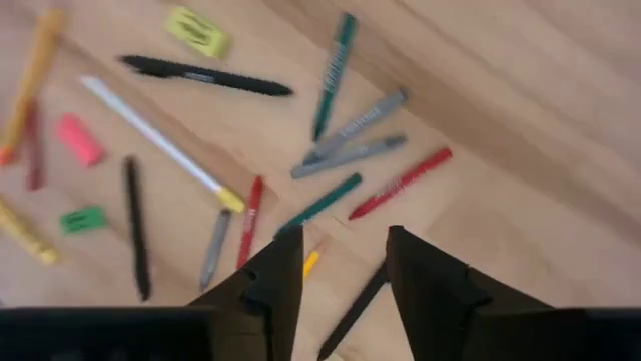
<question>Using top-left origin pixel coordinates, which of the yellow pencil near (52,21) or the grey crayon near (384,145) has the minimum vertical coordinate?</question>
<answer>the yellow pencil</answer>
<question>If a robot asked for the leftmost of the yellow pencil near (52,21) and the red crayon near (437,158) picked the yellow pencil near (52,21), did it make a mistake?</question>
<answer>no</answer>
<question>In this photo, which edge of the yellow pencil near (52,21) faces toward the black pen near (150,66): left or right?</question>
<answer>right</answer>
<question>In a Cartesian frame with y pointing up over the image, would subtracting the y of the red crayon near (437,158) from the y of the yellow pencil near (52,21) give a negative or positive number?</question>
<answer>positive</answer>
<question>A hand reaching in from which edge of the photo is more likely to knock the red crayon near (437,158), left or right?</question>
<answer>right</answer>
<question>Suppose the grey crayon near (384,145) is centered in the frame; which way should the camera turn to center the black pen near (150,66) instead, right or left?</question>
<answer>left</answer>
